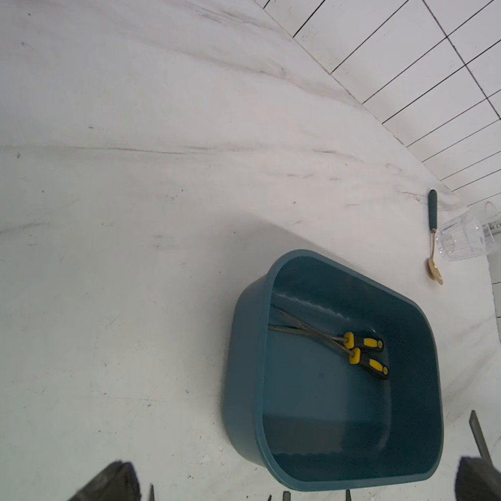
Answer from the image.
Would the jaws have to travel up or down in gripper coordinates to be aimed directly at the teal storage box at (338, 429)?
down
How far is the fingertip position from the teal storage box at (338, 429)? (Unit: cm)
27.6
